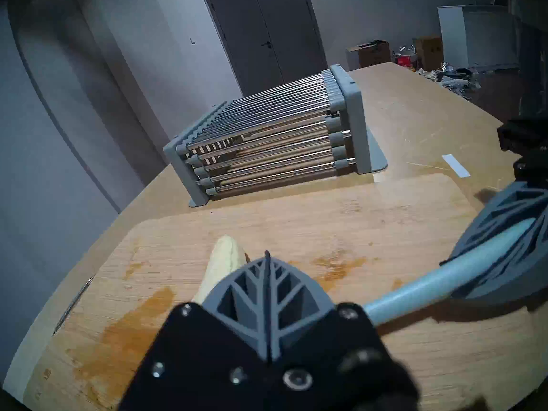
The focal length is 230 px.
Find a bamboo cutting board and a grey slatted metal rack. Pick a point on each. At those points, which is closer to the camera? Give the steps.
Bamboo cutting board: pixel (366, 240), depth ≈ 15.8 cm
Grey slatted metal rack: pixel (302, 128), depth ≈ 23.7 cm
Depths: 15.8 < 23.7
Closer to the camera: bamboo cutting board
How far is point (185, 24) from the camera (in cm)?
277.6
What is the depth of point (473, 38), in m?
2.233
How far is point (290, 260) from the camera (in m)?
0.166
